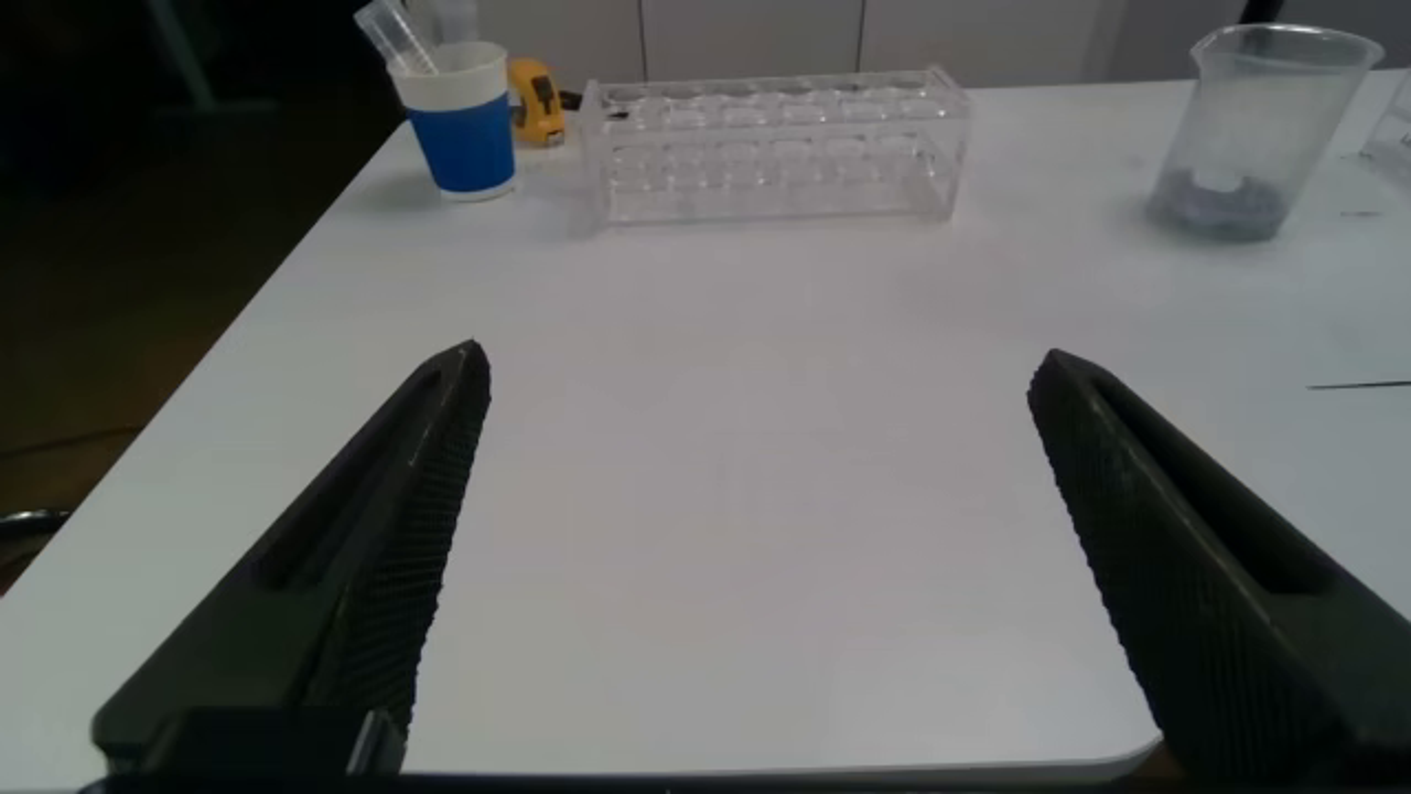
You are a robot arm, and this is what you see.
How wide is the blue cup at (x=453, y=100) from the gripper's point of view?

6.4 cm.

